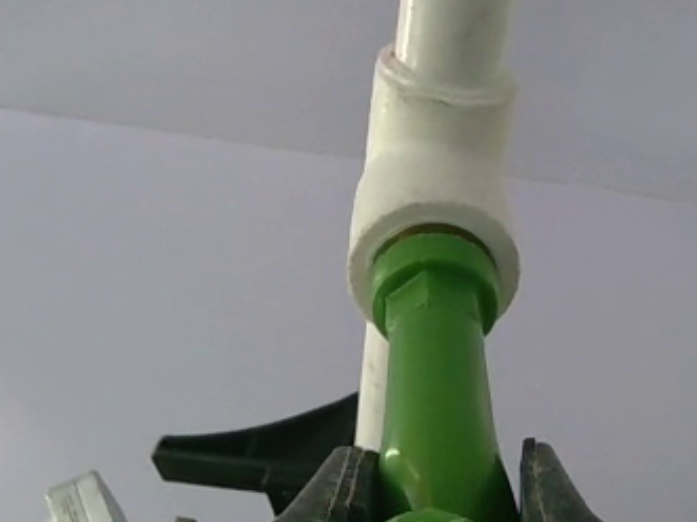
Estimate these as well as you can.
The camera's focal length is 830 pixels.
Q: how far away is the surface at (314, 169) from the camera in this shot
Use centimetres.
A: The depth is 91.7 centimetres.
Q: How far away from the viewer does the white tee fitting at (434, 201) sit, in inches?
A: 6.7 inches from the camera.
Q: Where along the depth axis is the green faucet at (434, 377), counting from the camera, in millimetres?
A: About 140 millimetres.
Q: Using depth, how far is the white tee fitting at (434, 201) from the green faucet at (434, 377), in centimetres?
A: Approximately 4.4 centimetres.
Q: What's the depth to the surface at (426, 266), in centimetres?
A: It's 16.6 centimetres away.
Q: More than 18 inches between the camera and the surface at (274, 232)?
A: Yes
